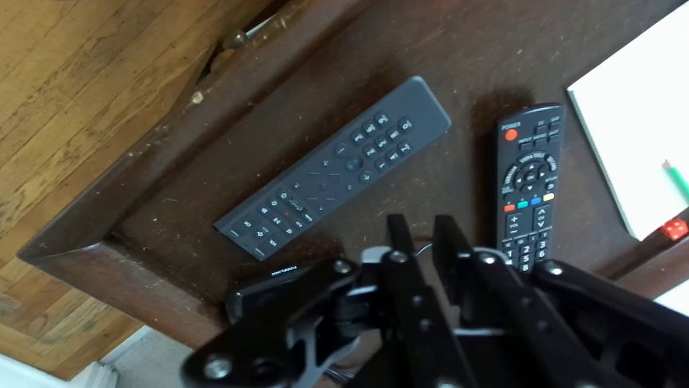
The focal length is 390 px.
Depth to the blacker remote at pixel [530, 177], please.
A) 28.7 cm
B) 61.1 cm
A)

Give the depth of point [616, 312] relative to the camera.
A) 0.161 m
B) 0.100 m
B)

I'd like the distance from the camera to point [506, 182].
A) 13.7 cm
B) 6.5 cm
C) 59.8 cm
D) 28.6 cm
D)

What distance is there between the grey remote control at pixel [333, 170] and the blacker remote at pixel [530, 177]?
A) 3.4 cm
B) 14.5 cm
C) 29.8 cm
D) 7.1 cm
B)

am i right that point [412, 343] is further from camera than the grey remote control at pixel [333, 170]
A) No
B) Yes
A)

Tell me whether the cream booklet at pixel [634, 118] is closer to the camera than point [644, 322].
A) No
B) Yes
A)

